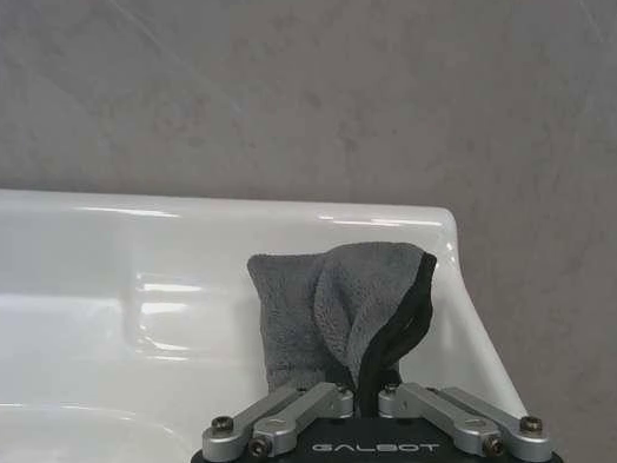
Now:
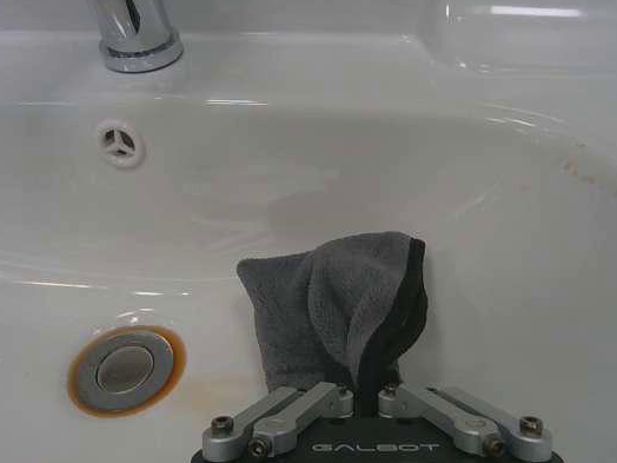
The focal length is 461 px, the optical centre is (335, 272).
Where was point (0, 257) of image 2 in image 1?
out of view
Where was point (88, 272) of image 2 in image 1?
out of view
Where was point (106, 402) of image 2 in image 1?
out of view
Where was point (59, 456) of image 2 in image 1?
out of view
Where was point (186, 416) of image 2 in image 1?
out of view
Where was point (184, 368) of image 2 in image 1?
out of view
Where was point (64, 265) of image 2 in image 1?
out of view
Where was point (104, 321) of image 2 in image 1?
out of view
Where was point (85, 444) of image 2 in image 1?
out of view
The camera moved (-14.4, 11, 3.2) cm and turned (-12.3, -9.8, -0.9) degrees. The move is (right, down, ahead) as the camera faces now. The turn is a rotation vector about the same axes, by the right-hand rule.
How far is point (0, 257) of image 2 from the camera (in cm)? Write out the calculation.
In image 1: out of view, so can't triangulate
Estimated depth: about 30.9 cm
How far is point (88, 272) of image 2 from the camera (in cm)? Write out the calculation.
In image 1: out of view, so can't triangulate
Estimated depth: about 31.2 cm
